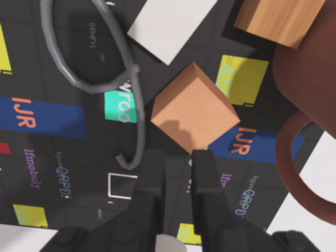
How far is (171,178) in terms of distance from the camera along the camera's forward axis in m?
0.210

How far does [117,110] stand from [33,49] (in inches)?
2.85

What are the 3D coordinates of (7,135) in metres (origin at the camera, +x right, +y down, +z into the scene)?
(-0.142, 0.009, 0.191)

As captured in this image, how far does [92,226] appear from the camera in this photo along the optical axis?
251mm

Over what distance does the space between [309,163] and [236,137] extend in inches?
2.92

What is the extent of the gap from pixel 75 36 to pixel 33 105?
69mm

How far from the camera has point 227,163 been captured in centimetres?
19.8

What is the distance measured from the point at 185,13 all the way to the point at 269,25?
0.045m

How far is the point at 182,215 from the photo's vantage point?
9.30 inches

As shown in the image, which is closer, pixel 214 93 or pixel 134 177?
pixel 214 93

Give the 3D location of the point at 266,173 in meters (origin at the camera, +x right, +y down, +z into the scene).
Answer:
(0.092, 0.045, 0.203)

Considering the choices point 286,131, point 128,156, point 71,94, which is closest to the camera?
point 286,131

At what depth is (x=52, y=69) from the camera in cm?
16.0

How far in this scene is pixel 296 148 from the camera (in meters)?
0.188

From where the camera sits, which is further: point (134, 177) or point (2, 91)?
point (134, 177)

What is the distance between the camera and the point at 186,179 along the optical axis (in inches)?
8.25

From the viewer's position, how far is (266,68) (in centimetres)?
15.4

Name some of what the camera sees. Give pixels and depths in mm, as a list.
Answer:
- block (193, 110): 129 mm
